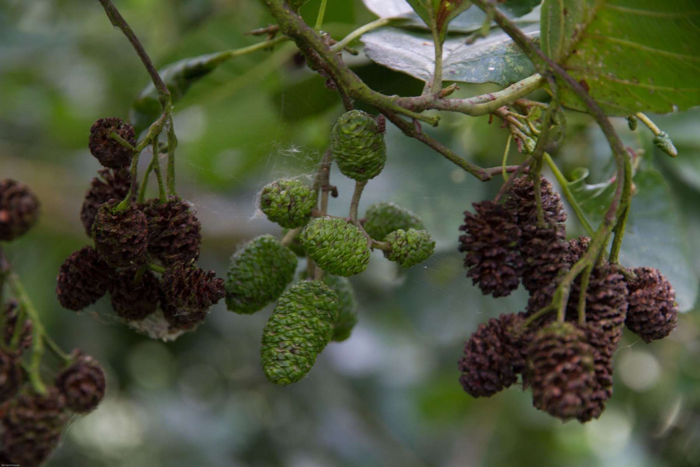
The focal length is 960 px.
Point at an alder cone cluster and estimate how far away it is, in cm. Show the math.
Location: (540, 336)
Edge pixels: (492, 202), (603, 409)
Apparent size = sqrt((603 - 492)**2 + (409 - 202)**2) = 235 px
Actual size ~ 4.4 cm
Distance from the camera = focal length * actual size / apparent size = 960 * 4.4 / 235 = 18.0 cm
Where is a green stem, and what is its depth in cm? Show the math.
Location: (35, 334)
Edge pixels: (15, 274), (43, 393)
Apparent size = sqrt((43 - 15)**2 + (393 - 274)**2) = 122 px
Actual size ~ 2.2 cm
Distance from the camera = focal length * actual size / apparent size = 960 * 2.2 / 122 = 17.3 cm
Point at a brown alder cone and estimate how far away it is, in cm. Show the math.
Location: (561, 370)
Edge pixels: (558, 322), (566, 419)
Apparent size = sqrt((566 - 558)**2 + (419 - 322)**2) = 97 px
Actual size ~ 1.6 cm
Distance from the camera = focal length * actual size / apparent size = 960 * 1.6 / 97 = 15.8 cm
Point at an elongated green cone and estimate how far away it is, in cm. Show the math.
Location: (298, 331)
Edge pixels: (273, 381), (321, 282)
Apparent size = sqrt((321 - 273)**2 + (381 - 282)**2) = 110 px
Actual size ~ 2.3 cm
Distance from the camera = focal length * actual size / apparent size = 960 * 2.3 / 110 = 20.1 cm
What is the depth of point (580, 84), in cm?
17.9
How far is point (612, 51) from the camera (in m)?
0.177
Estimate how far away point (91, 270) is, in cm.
20.3
